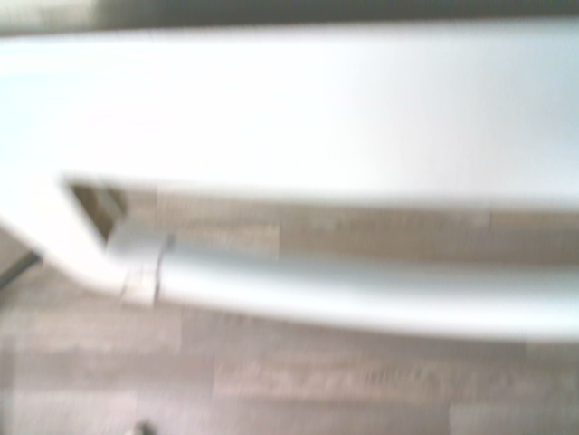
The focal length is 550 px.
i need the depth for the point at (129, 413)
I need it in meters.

0.93 m

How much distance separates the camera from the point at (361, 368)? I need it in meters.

0.91 m

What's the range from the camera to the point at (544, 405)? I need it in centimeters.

89 cm

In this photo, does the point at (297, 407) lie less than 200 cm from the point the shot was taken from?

Yes

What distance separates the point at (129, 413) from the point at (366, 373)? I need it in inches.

16 in

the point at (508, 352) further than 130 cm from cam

No

